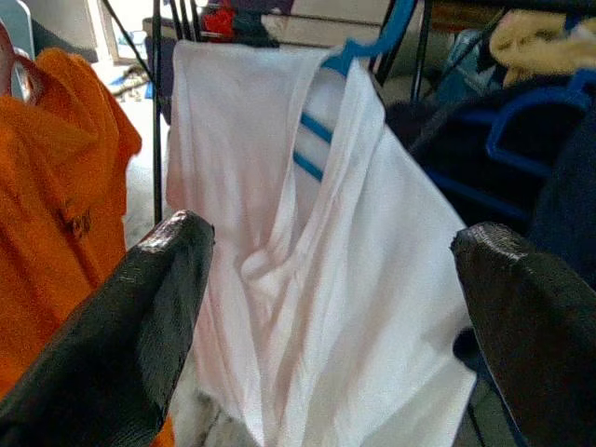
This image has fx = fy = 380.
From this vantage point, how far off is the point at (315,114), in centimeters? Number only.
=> 27.8
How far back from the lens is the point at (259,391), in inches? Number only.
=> 19.8
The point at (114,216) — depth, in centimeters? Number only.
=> 36.3
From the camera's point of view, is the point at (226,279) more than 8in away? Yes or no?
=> Yes.
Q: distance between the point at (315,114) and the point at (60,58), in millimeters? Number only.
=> 203
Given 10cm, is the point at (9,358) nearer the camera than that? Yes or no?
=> No.
